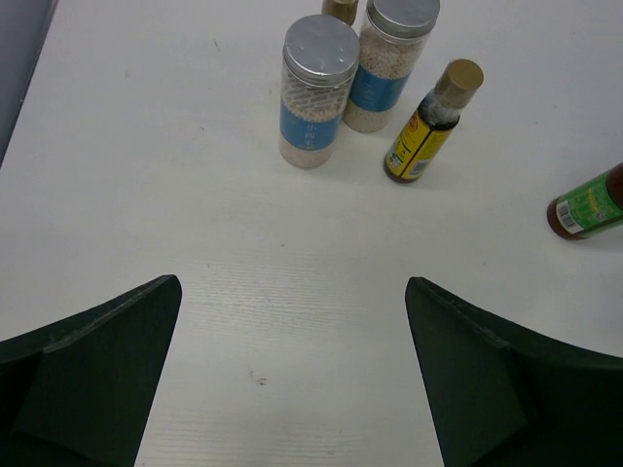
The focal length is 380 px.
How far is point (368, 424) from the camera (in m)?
0.337
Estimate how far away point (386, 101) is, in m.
0.374
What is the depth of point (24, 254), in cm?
35.3
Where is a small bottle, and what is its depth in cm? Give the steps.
Pixel: (435, 117)
Endpoints: (417, 110), (450, 132)
Size in pixels = √((450 − 417)² + (132 − 110)²) = 40 px
Physical size ≈ 3.3 cm
Depth = focal length × physical size ÷ size in pixels = 380 × 3.3 ÷ 40 = 31.4 cm
